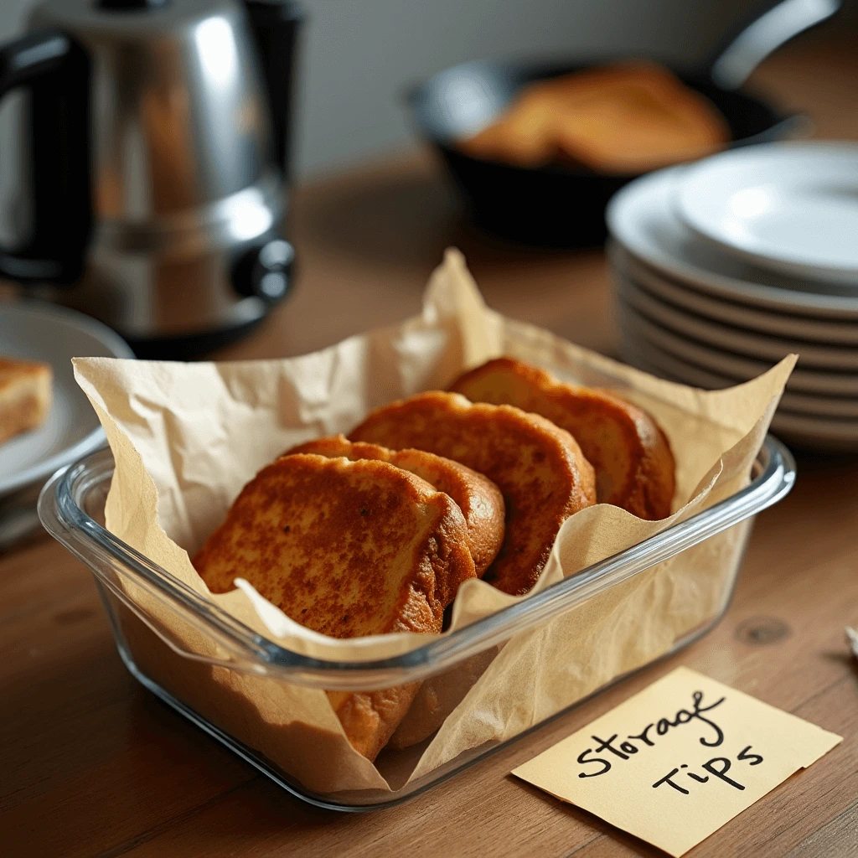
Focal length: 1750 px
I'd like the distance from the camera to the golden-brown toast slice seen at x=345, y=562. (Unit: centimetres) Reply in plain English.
In this image, the depth of the golden-brown toast slice seen at x=345, y=562 is roughly 55.4 centimetres.
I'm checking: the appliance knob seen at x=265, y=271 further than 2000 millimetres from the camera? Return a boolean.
false
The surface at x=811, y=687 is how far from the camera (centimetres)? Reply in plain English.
The range from the camera to the surface at x=811, y=687 is 60.9 centimetres.
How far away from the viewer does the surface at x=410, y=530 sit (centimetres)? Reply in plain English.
The surface at x=410, y=530 appears at a camera distance of 54.6 centimetres.
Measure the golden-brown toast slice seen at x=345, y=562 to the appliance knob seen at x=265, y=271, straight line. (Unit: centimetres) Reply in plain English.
The appliance knob seen at x=265, y=271 lies at a distance from the golden-brown toast slice seen at x=345, y=562 of about 30.2 centimetres.
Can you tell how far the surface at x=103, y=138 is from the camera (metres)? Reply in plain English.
Seen from the camera, the surface at x=103, y=138 lies at a depth of 0.779 metres.
